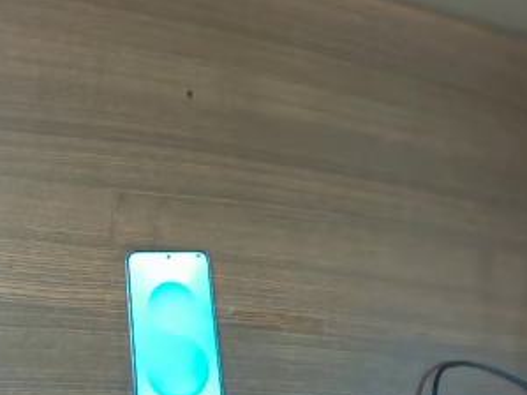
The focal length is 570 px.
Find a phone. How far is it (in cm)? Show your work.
Location: (175, 346)
Opposite edges: (130, 346), (218, 340)
Apparent span = sqrt((218 - 130)^2 + (346 - 340)^2) = 88 px
True span: about 7.1 cm
Depth = focal length * true span / apparent span = 570 * 7.1 / 88 = 46.0 cm
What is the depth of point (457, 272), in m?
0.552
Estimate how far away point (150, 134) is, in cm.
50.2
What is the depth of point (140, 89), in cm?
51.3
